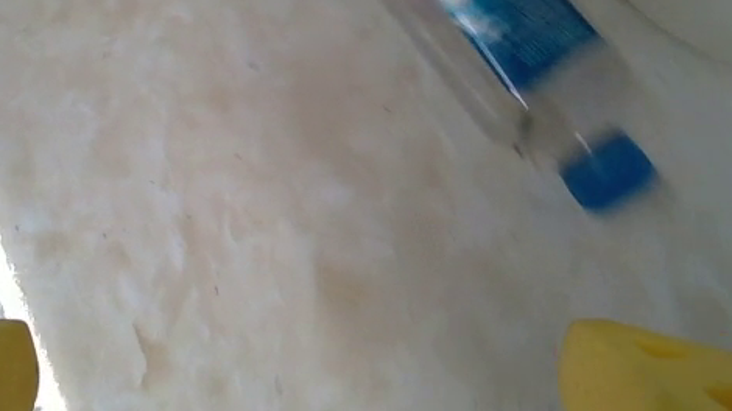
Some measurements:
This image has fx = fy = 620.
> In actual dimensions, is the blue cap at (615, 170) or the bottle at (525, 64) shorter in length?
the blue cap
> So if the bottle at (525, 64) were to go to where the blue cap at (615, 170) is, what's that move in the camera's left/right, up/down and forward/back?
right by 0.035 m / down by 0.039 m / forward by 0.003 m
